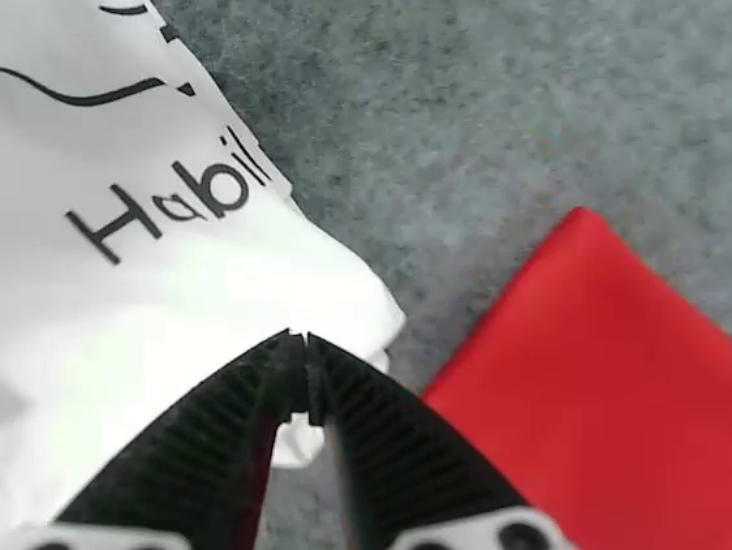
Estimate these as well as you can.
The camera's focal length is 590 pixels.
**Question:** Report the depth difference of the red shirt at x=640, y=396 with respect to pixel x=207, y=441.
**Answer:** 12.6 centimeters

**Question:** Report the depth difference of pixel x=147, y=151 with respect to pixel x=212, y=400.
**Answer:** 6.9 centimeters

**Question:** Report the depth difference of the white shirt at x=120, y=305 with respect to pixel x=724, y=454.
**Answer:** -5.1 centimeters

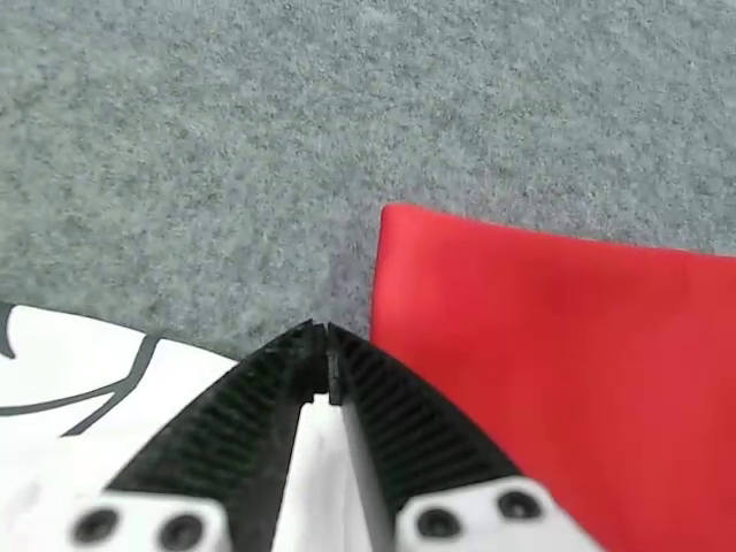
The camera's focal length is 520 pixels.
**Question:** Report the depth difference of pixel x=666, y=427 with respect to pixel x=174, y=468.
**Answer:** 9.3 centimeters

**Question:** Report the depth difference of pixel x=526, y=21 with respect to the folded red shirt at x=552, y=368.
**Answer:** 6.9 centimeters

